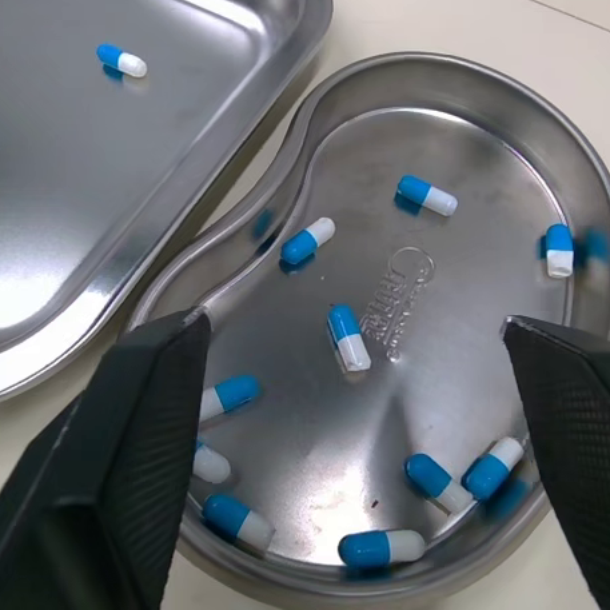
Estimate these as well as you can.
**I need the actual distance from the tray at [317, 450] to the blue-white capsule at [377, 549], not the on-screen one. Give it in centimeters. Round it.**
3 centimeters or so.

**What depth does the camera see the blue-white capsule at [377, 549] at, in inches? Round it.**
Around 5 inches.

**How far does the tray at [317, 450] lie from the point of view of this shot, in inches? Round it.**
The tray at [317, 450] sits about 6 inches away.

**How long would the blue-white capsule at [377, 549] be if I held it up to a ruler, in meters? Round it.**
About 0.02 meters.

